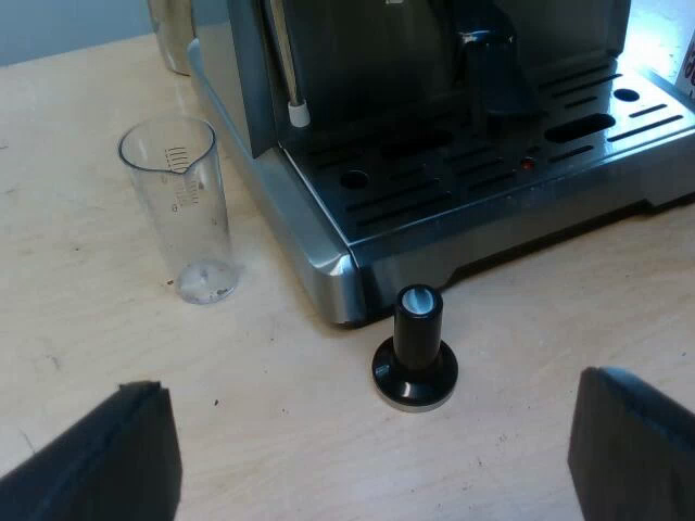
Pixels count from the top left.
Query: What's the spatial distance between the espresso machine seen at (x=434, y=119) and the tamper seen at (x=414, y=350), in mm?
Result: About 195mm apart.
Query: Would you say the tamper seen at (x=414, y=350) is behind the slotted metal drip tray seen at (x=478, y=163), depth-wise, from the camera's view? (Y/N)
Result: N.
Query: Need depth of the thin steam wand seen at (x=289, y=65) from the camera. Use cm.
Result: Somewhere near 40.3cm.
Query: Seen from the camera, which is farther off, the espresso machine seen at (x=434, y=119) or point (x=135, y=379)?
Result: The espresso machine seen at (x=434, y=119) lies farther out.
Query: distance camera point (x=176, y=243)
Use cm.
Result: It's about 39.3cm away.
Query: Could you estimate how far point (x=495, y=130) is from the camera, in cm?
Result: Its depth is about 24.0cm.
